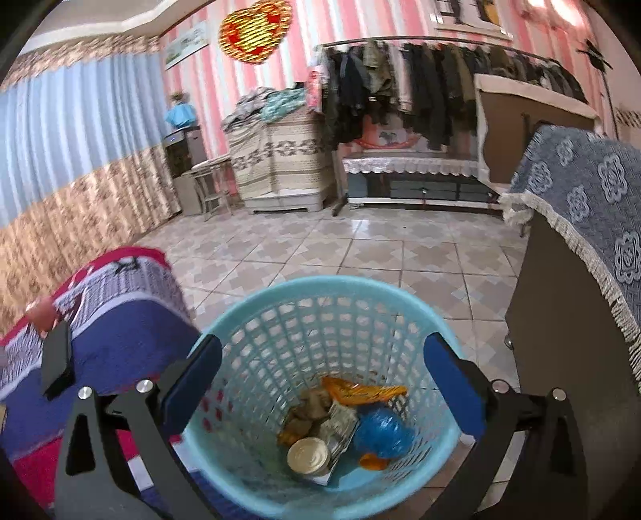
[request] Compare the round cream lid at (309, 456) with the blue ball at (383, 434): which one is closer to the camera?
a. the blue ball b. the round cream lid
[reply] a.
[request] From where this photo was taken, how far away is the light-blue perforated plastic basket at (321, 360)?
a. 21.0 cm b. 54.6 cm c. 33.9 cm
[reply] c.
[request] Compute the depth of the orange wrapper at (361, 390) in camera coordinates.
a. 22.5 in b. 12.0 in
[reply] b.
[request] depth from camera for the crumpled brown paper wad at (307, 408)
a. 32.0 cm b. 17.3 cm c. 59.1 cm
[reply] a.
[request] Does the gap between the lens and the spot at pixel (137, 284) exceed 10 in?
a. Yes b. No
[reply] a.
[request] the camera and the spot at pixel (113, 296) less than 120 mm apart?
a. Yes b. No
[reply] b.
